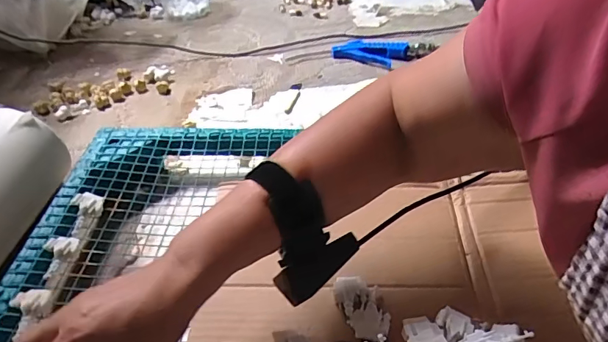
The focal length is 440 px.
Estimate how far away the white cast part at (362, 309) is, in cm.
37.5
